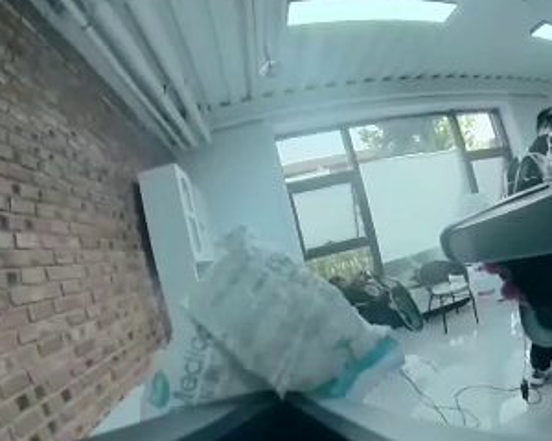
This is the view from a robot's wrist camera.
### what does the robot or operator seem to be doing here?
It looks like the gripper is holding or reaching for a plastic bag.

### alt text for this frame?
Tilted wide-angle view of a bright room with a brick wall, large windows and a whitish plastic bag up close.

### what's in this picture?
A printed plastic bag sits in front of the gripper in a room with a brick wall, a tall white cabinet, windows, a chair and cables on a shiny floor, with a person partly visible at the right edge.

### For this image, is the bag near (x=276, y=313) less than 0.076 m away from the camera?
Nope.

